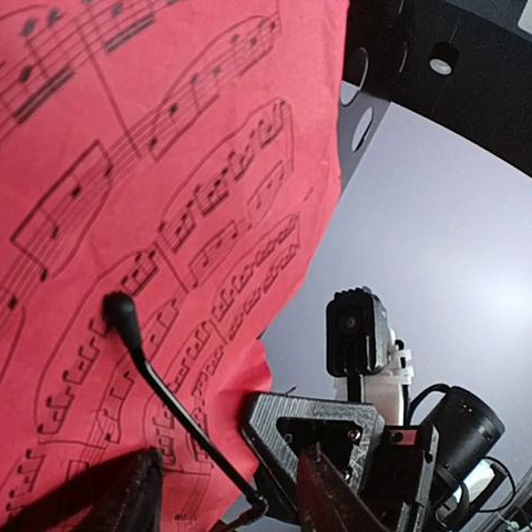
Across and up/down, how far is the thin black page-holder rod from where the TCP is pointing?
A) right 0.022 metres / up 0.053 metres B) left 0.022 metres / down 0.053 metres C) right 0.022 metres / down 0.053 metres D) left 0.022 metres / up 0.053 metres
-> D
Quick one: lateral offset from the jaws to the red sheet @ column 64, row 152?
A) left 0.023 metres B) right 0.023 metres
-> A
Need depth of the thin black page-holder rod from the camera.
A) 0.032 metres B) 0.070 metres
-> B
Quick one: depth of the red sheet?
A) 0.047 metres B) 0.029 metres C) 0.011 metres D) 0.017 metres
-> A
